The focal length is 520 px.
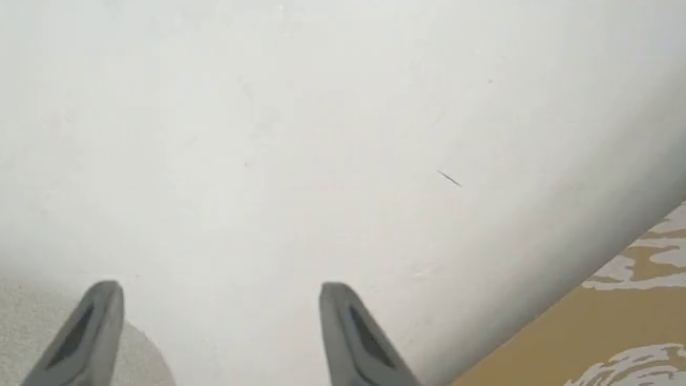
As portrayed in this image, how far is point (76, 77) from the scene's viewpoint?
0.404 metres

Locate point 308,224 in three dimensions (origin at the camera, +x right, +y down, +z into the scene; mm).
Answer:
(-39, 35, 572)

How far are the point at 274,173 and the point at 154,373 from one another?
22.6cm

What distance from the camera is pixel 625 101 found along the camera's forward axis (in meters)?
0.615

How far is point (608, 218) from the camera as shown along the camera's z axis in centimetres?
71.7

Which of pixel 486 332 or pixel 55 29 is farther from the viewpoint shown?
pixel 486 332

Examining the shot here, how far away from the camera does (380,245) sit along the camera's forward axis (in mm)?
623

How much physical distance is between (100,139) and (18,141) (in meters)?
0.072

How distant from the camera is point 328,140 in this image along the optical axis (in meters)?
0.521

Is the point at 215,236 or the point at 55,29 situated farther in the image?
the point at 215,236

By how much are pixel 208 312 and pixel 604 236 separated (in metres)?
0.508

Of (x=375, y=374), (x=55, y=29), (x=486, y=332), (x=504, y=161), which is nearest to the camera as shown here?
(x=375, y=374)

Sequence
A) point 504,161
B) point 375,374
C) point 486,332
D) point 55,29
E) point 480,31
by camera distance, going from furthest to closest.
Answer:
1. point 486,332
2. point 504,161
3. point 480,31
4. point 55,29
5. point 375,374

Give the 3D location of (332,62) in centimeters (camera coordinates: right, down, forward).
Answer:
(-1.1, -11.5, 47.7)

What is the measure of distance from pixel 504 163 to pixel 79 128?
0.440m

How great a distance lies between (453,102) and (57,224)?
1.339 feet

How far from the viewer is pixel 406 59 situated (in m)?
0.501

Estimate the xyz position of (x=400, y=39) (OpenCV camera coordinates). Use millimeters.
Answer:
(47, -134, 488)

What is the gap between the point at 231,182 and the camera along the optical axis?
511 millimetres

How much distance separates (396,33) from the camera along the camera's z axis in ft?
1.586

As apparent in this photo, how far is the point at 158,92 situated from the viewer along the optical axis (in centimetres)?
43.5

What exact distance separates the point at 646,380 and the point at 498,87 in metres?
0.322

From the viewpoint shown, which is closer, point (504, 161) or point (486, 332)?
point (504, 161)
